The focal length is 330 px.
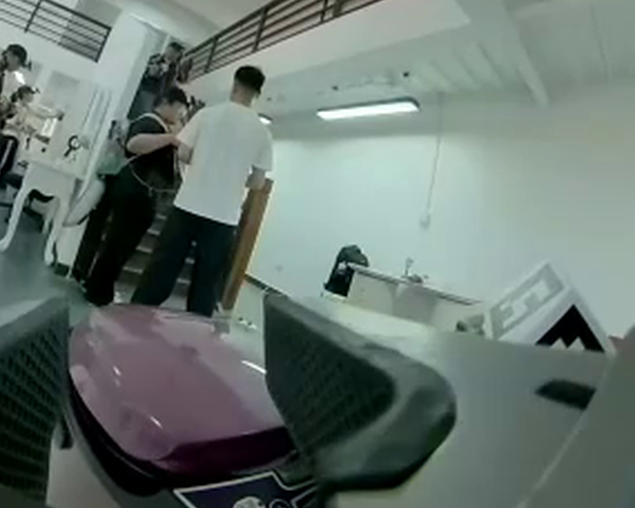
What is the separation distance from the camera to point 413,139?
358.0 cm

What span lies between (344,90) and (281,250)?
2123 mm

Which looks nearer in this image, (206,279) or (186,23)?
(206,279)

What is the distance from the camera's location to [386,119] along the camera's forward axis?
12.507 feet

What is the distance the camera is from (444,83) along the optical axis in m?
3.17

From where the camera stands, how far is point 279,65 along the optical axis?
10.384ft

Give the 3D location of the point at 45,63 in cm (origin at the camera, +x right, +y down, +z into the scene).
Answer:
(-437.0, -303.2, 366.1)

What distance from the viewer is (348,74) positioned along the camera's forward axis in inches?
119.11

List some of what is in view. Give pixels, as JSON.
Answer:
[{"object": "cooker", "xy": [194, 475]}]

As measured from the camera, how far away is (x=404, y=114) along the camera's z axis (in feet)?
12.04

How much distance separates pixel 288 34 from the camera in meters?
3.28

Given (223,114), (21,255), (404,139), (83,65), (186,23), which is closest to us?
(223,114)

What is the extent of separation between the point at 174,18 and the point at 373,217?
5634 mm

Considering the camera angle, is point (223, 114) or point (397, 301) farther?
point (397, 301)

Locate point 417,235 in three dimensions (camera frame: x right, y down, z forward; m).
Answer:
(0.950, -0.154, 3.450)

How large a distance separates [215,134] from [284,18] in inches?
112.40

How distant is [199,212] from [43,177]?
4.784 ft

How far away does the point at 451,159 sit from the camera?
330.9 cm
